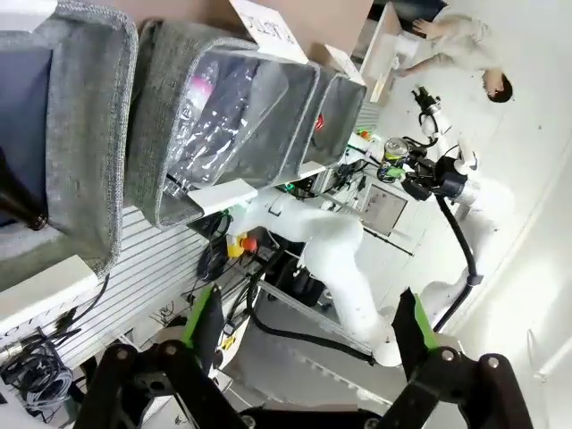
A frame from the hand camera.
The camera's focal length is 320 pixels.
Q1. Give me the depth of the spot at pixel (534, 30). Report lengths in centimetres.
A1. approx. 205 cm

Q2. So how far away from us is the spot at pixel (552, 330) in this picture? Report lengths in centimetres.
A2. approx. 261 cm

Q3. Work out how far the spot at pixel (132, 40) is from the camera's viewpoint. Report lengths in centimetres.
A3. approx. 19 cm

